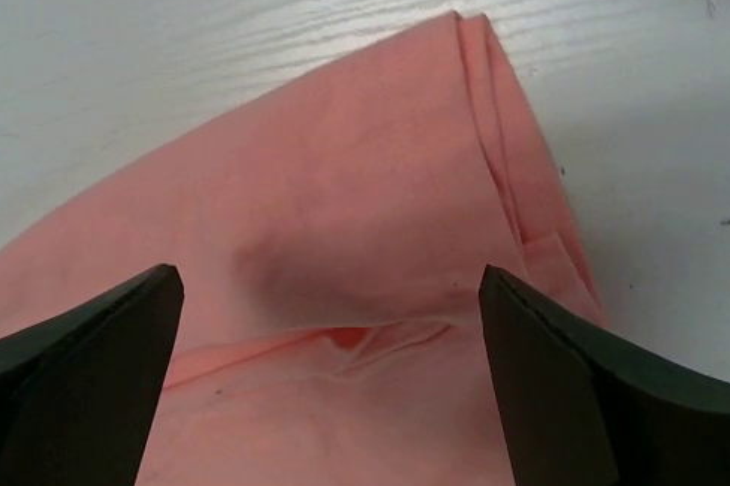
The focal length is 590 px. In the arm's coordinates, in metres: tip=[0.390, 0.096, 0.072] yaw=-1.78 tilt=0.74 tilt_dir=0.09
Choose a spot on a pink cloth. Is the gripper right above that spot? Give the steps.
Pink cloth: at (329, 219)
Spot straight below the gripper: (380, 235)
Gap right in the picture ≈ -0.018 m
Gap up in the picture ≈ 0.005 m
Picture right, in the arm's axes = (cos(yaw), sin(yaw)) = (cos(-1.78), sin(-1.78)) = (-0.208, -0.978)
Picture up, in the arm's axes = (-sin(yaw), cos(yaw)) = (0.978, -0.208)
Move = gap right × picture right + gap up × picture up = -0.018 × (-0.208, -0.978) + 0.005 × (0.978, -0.208) = (0.009, 0.017) m
Goal = tip + move = (0.390, 0.096) + (0.009, 0.017) = (0.399, 0.113) m
Distance to move = √(0.009² + 0.017²) = 0.019 m
Lined up (within 0.02 m)? 0.019 < 0.02, so yes
